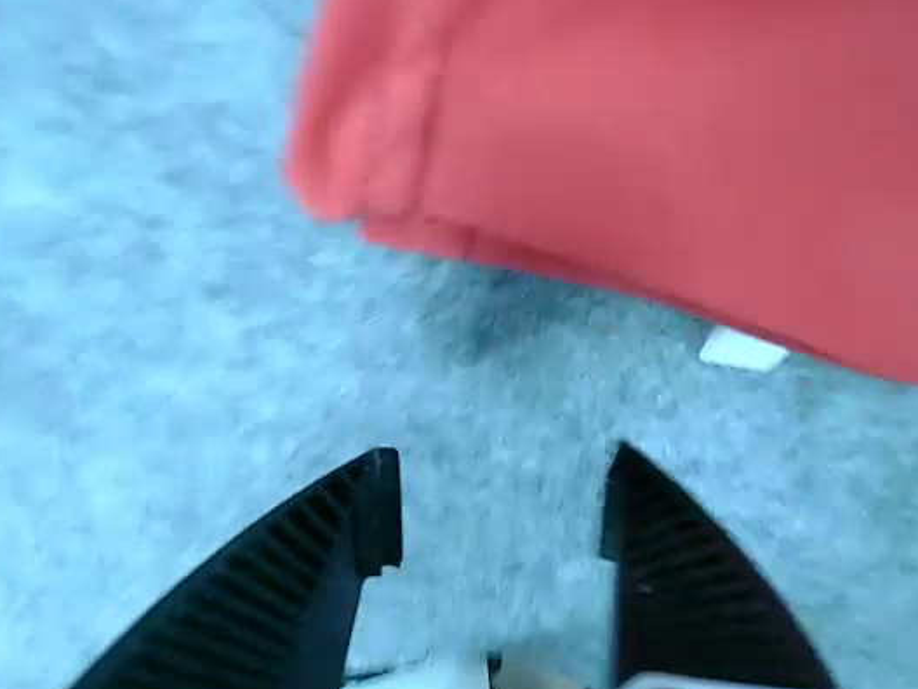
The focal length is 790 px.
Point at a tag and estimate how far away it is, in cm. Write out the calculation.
Location: (743, 348)
Edge pixels: (704, 342), (783, 358)
Size in the image = sqrt((783 - 704)**2 + (358 - 342)**2) = 81 px
Physical size ~ 1.7 cm
Depth = focal length * physical size / size in the image = 790 * 1.7 / 81 = 16.6 cm
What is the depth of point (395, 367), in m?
0.161
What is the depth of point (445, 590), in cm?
20.2
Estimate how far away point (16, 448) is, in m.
0.168
